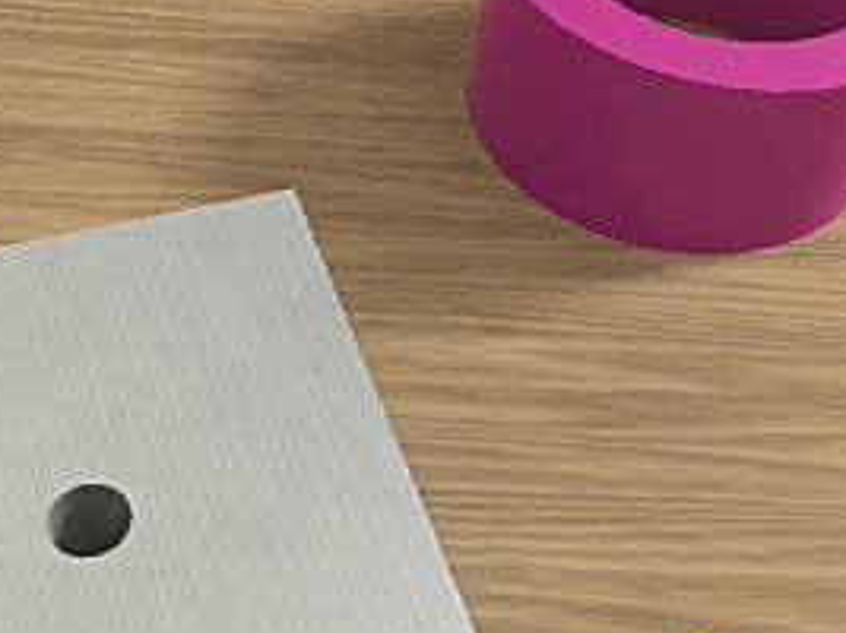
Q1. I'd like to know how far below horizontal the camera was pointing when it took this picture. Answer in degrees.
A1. 50

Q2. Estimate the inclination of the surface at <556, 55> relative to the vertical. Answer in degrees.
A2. 0

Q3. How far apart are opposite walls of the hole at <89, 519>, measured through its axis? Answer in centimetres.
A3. 1.3

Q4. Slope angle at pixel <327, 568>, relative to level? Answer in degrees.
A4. 0

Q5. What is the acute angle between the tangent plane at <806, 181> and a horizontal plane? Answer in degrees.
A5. 90

